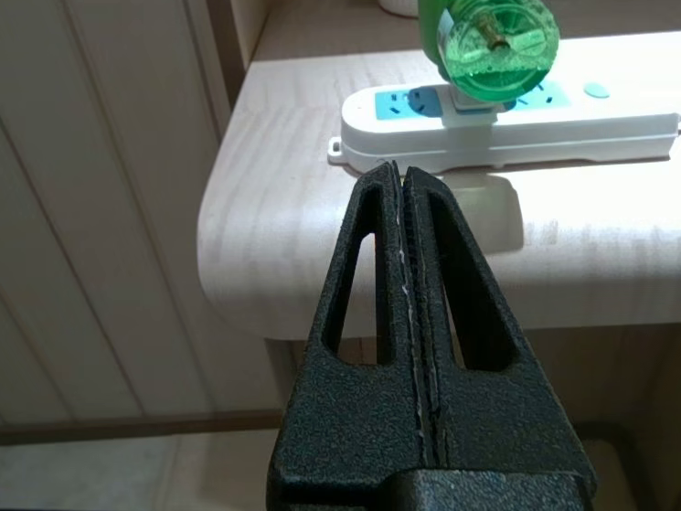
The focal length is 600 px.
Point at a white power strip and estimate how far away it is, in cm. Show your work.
Position in the image: (577, 120)
Opposite edges: (341, 132), (680, 116)
Apparent span = √((680 - 341)² + (132 - 116)²) = 339 px
True span ≈ 16.4 cm
Distance = focal length · true span / apparent span = 600 · 16.4 / 339 = 29.0 cm
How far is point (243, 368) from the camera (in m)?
0.924
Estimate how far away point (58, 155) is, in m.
0.690
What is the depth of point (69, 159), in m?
0.693
